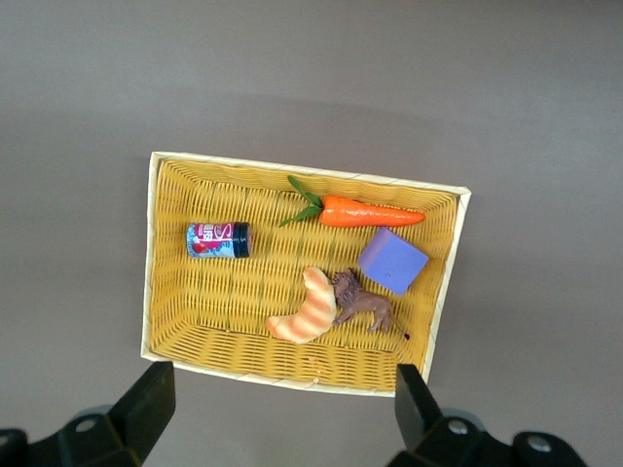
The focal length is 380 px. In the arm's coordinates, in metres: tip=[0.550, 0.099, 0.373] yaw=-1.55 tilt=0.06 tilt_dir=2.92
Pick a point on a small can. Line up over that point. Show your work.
Small can: pixel (230, 238)
Spot straight below the gripper: (307, 231)
Error right in the picture ~ -0.097 m
Error up in the picture ~ -0.001 m
Picture right, in the arm's axes = (cos(yaw), sin(yaw)) = (cos(-1.55), sin(-1.55)) = (0.021, -1.000)
Picture up, in the arm's axes = (-sin(yaw), cos(yaw)) = (1.000, 0.021)
Move = error right * picture right + error up * picture up = -0.097 * (0.021, -1.000) + (-0.001) * (1.000, 0.021) = (-0.003, 0.097) m
New position = tip + move = (0.550, 0.099) + (-0.003, 0.097) = (0.547, 0.196) m
Distance to move = sqrt((-0.003)**2 + 0.097**2) = 0.097 m
Lined up before the move (within 0.02 m)? 0.097 >= 0.02, so no
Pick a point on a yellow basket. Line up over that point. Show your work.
Yellow basket: pixel (208, 306)
Spot straight below the gripper: (307, 231)
Error right in the picture ~ -0.145 m
Error up in the picture ~ -0.111 m
Picture right, in the arm's axes = (cos(yaw), sin(yaw)) = (cos(-1.55), sin(-1.55)) = (0.021, -1.000)
Picture up, in the arm's axes = (-sin(yaw), cos(yaw)) = (1.000, 0.021)
Move = error right * picture right + error up * picture up = -0.145 * (0.021, -1.000) + (-0.111) * (1.000, 0.021) = (-0.114, 0.143) m
New position = tip + move = (0.550, 0.099) + (-0.114, 0.143) = (0.436, 0.242) m
Distance to move = sqrt((-0.114)**2 + 0.143**2) = 0.183 m
Lined up before the move (within 0.02 m)? 0.183 >= 0.02, so no
